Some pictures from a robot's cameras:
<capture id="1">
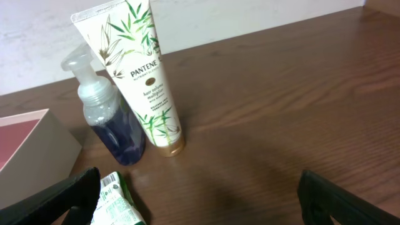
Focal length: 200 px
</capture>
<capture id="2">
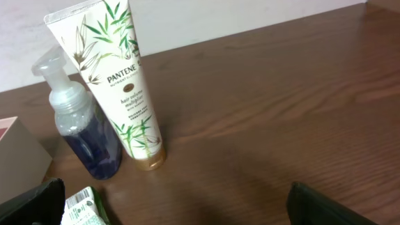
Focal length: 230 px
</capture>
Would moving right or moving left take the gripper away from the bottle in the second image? right
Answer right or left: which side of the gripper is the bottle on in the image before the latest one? left
